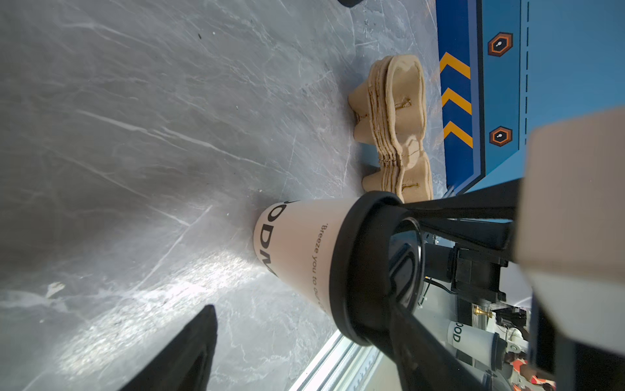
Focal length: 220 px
### Find the distance between the cup @ (304, 243) and the camera. Tell me briefly.
138 mm from the camera.

### Looking at this photo, is the surface at (330, 373) or the surface at (483, 333) farther from where the picture was taken? Tell me briefly.
Looks like the surface at (483, 333).

### Check which of the surface at (92, 163) and the surface at (444, 51) is farther from the camera. Answer in a sentence.
The surface at (444, 51) is further away.

